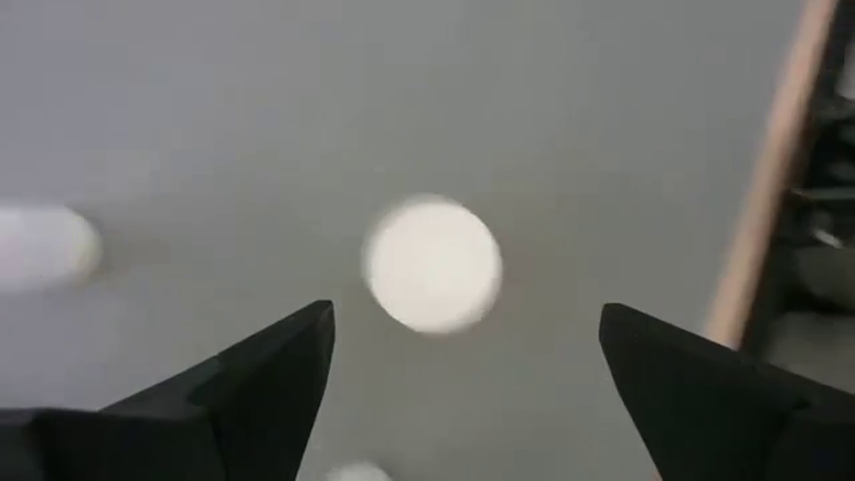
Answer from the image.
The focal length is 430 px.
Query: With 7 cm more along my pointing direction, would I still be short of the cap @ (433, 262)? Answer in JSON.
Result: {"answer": false}
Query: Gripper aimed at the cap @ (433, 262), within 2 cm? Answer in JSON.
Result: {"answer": true}
